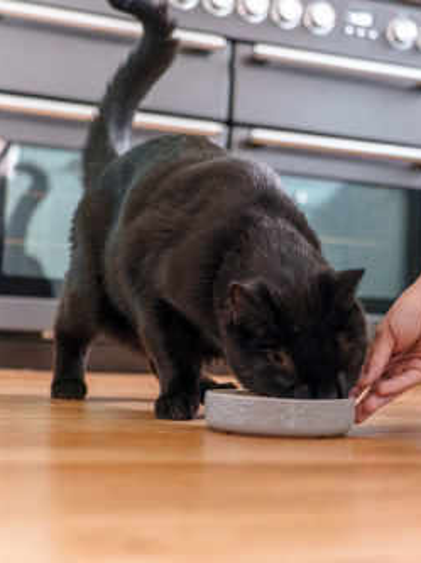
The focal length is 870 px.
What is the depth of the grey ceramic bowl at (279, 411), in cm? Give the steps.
Opposite edges: (204, 408), (354, 421)
Real span ≈ 17.9 cm
Span in the image = √((354 - 204)² + (421 - 408)²) = 151 px
Distance = focal length · real span / span in the image = 870 · 17.9 / 151 = 103.1 cm
